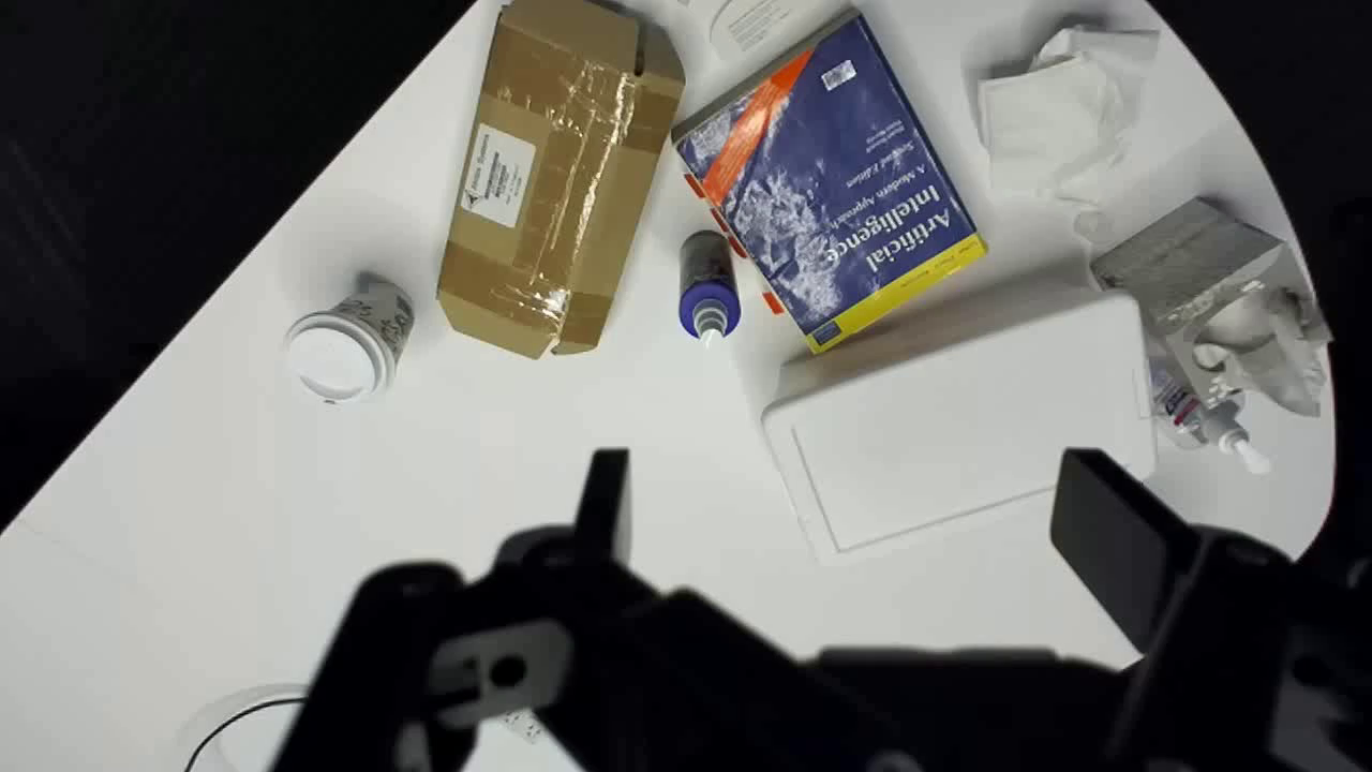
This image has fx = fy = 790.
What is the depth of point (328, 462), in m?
0.865
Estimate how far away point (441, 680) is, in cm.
9.8
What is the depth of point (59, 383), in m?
1.708
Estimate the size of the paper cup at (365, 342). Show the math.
Real size ≈ 12.0 cm
Edge pixels: (299, 379), (413, 316)
Apparent size = sqrt((413 - 299)^2 + (379 - 316)^2) = 130 px
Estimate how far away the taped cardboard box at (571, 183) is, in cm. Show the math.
Real size ≈ 15.2 cm
Edge pixels: (468, 149), (642, 207)
Apparent size = sqrt((642 - 468)^2 + (207 - 149)^2) = 183 px
Distance from the camera = focal length * real size / apparent size = 790 * 15.2 / 183 = 65.6 cm
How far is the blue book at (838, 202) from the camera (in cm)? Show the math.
Real size ≈ 24.9 cm
Edge pixels: (759, 72), (900, 303)
Apparent size = sqrt((900 - 759)^2 + (303 - 72)^2) = 271 px
Distance from the camera = focal length * real size / apparent size = 790 * 24.9 / 271 = 72.6 cm
